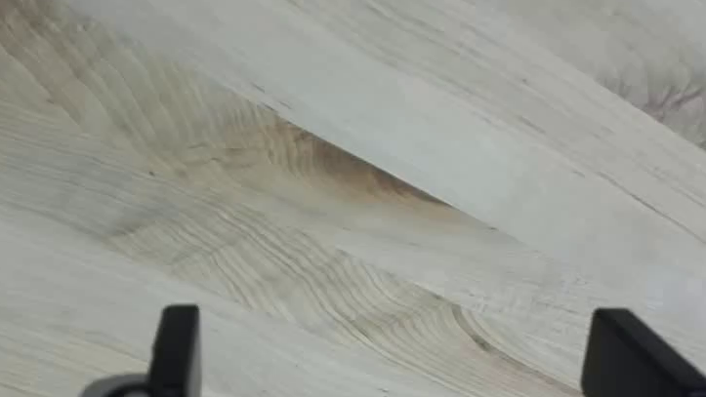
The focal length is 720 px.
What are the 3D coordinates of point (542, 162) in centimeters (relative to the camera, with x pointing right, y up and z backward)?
(9.2, 1.7, -37.1)

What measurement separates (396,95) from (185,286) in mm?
130

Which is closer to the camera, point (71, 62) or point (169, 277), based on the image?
point (71, 62)

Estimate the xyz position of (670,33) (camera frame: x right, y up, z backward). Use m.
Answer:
(0.153, 0.079, -0.382)

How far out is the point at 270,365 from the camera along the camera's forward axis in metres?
0.341

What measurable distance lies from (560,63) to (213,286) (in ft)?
0.643

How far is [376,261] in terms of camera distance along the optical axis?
0.349 meters

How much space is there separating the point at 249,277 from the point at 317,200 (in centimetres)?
4.8

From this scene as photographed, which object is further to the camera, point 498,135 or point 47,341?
point 498,135

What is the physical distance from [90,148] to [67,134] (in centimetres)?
1.1

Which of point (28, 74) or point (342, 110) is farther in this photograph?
point (342, 110)

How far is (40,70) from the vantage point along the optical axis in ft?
0.918

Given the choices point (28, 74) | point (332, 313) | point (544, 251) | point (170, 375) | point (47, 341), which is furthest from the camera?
point (544, 251)

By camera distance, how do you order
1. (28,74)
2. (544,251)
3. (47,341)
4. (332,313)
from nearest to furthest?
(28,74) → (47,341) → (332,313) → (544,251)

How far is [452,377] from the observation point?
1.241 feet

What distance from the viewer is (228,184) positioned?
0.316 m

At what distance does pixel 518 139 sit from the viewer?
1.193ft

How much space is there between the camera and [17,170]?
0.929 feet

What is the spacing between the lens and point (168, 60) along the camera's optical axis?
0.297 meters

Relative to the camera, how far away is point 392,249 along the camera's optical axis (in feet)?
1.152

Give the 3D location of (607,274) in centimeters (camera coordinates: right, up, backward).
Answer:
(13.4, -4.1, -39.9)

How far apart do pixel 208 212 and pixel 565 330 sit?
206mm

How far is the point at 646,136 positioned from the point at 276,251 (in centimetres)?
19.9
